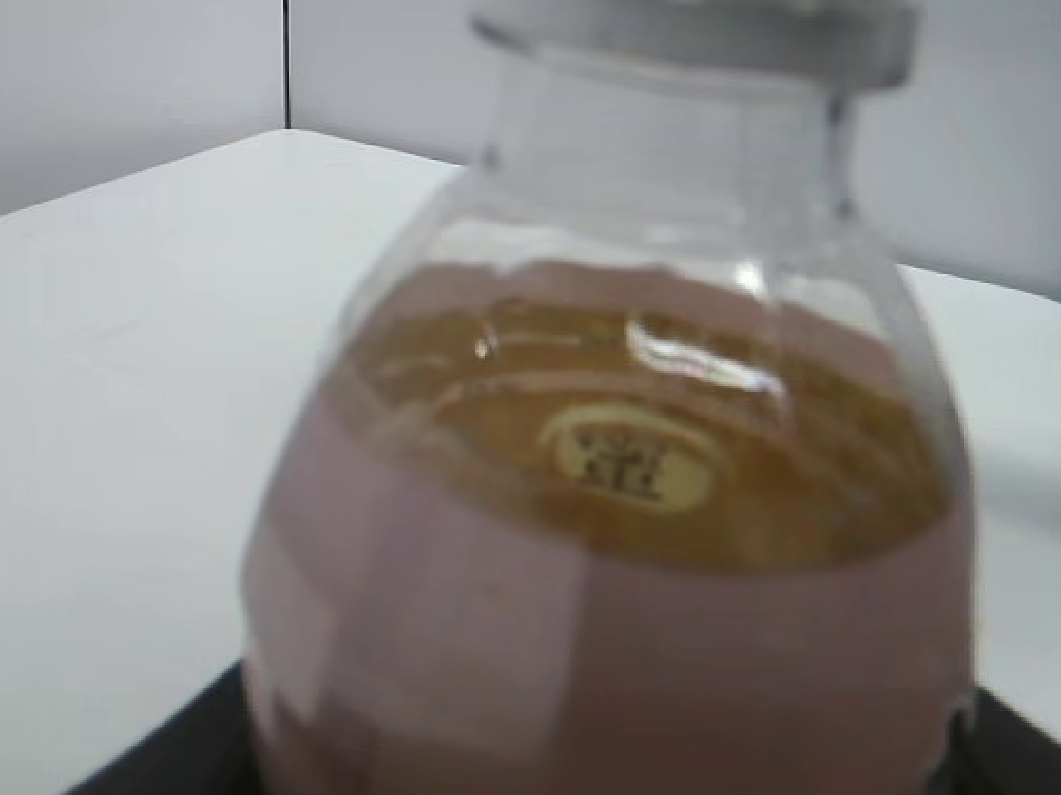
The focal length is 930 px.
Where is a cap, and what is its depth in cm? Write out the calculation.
Location: (831, 19)
Opposite edges: (474, 21), (915, 21)
Size in the image = 915 - 474 = 441 px
Actual size ~ 23.9 cm
Depth = focal length * actual size / size in the image = 930 * 23.9 / 441 = 50.4 cm
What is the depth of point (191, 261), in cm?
38.6
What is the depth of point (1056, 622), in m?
0.25
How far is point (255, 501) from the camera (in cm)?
25.7
